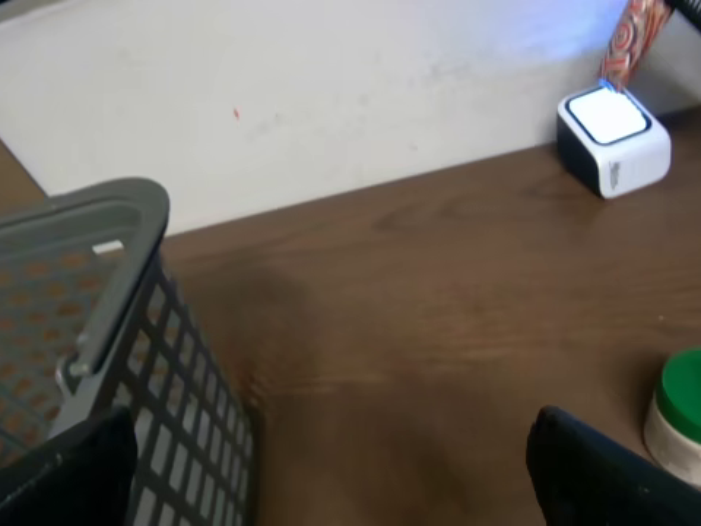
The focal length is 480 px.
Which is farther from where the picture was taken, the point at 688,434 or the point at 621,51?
the point at 621,51

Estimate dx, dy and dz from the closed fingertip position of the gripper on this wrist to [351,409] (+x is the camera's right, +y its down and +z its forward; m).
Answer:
(0.006, 0.112, 0.378)

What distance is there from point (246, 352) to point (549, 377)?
0.33 meters

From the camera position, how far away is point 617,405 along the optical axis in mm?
412

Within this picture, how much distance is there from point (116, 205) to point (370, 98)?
1.409 ft

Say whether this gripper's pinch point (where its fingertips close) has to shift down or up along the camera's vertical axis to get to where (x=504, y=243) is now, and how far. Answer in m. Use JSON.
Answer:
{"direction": "up", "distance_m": 0.058}

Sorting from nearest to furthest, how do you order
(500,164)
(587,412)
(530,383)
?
(587,412)
(530,383)
(500,164)

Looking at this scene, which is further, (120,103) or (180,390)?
(120,103)

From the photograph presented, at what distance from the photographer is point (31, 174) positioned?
0.72 metres

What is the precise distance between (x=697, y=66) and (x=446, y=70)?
330 millimetres

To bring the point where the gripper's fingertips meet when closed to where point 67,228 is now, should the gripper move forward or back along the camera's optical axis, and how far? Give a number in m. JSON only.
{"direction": "forward", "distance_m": 0.238}

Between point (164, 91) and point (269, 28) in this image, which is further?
point (164, 91)

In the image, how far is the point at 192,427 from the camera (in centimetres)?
30.9

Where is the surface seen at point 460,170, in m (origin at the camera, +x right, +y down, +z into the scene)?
(0.163, -0.138, 0.712)

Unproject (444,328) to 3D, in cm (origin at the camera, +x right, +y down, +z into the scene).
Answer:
(10.1, 7.0, 51.7)

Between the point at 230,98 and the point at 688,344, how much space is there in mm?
597

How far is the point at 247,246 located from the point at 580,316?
0.46 m

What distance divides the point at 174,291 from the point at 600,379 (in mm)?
372

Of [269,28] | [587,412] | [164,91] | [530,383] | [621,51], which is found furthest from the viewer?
[164,91]

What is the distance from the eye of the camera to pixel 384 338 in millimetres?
527

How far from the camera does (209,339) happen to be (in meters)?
0.60

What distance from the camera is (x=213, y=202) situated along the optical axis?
762 mm

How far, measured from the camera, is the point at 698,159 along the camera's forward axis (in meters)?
0.60

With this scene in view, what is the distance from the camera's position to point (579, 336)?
0.47 meters

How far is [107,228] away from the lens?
1.084 ft

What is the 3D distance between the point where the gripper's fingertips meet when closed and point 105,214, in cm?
29.0

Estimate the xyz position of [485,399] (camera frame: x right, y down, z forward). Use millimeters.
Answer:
(125, 127, 446)
